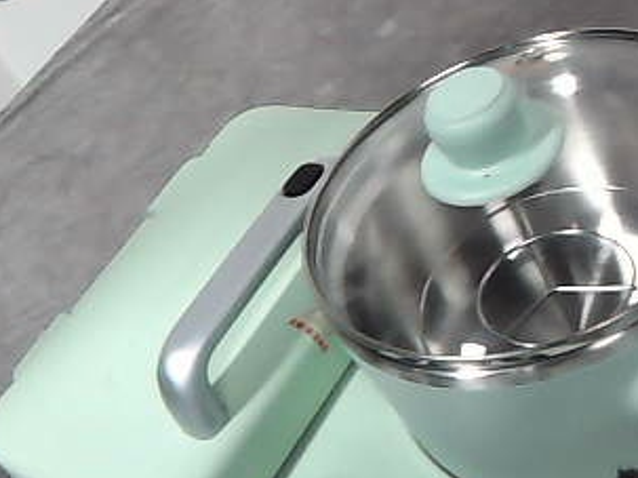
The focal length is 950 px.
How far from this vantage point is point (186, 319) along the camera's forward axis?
0.398 metres

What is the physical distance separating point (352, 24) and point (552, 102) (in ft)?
1.415

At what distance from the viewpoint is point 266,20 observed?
841 millimetres

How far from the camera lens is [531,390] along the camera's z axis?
0.957 feet

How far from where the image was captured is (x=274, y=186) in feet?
1.636

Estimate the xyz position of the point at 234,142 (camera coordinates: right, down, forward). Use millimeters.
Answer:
(-49, -56, 553)

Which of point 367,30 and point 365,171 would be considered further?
point 367,30

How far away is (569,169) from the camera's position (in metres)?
0.355

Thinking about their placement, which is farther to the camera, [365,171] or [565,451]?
[365,171]

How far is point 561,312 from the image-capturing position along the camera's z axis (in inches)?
13.45

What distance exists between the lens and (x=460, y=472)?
35.8 centimetres

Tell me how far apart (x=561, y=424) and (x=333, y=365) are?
14.1 centimetres

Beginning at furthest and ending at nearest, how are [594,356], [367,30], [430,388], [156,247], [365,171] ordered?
[367,30]
[156,247]
[365,171]
[430,388]
[594,356]

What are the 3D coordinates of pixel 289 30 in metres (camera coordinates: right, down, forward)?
(-0.025, -0.176, 0.810)

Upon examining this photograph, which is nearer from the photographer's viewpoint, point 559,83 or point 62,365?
point 559,83

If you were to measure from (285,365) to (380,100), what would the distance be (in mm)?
312

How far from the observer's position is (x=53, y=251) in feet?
2.422

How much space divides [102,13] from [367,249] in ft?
2.469

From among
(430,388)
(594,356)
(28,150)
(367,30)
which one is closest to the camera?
(594,356)

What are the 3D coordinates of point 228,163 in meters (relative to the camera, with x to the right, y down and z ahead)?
(-0.051, -0.043, 0.538)

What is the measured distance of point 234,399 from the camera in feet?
1.309

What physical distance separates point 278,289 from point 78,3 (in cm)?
108.8

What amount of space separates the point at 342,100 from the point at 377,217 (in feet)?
1.087
